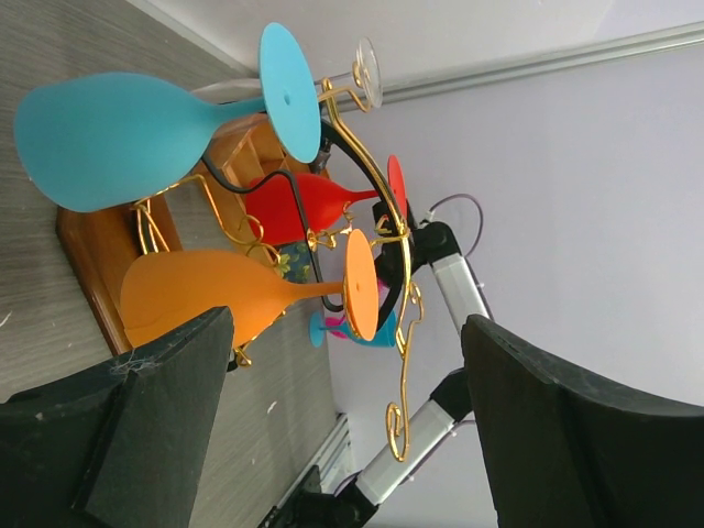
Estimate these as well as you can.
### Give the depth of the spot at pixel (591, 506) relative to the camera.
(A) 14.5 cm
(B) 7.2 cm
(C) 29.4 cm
B

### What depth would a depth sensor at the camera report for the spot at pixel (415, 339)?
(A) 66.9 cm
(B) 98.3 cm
B

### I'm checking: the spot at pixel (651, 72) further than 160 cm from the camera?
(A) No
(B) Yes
A

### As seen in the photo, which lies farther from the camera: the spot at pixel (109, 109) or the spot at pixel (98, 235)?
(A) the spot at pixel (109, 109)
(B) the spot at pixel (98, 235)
B

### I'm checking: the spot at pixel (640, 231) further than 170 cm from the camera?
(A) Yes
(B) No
B

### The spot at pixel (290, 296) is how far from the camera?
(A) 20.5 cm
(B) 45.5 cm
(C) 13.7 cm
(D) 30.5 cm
D

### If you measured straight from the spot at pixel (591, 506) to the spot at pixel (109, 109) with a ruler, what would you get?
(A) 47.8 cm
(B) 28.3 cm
B

